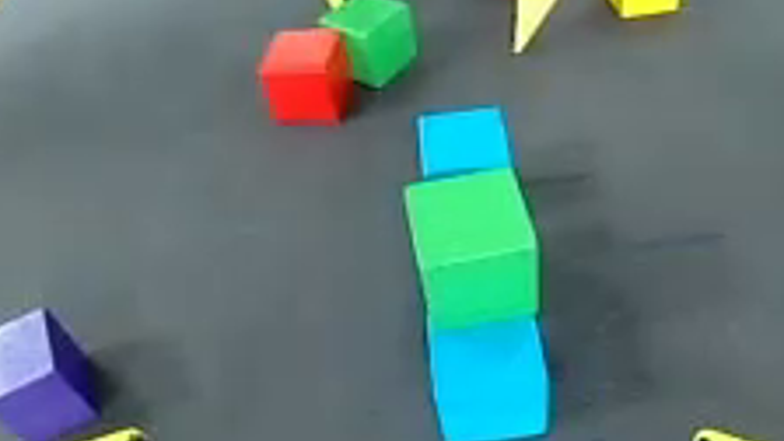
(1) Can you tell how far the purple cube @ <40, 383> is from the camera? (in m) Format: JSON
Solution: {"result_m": 0.201}
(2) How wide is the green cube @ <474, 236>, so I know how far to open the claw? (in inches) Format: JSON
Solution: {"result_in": 1.1}
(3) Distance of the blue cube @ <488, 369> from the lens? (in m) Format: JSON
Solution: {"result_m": 0.190}
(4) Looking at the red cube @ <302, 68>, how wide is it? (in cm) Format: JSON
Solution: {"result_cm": 3.7}
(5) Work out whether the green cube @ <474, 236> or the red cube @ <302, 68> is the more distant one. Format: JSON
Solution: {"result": "red cube"}
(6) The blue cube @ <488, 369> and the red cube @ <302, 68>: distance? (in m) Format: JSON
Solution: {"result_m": 0.164}
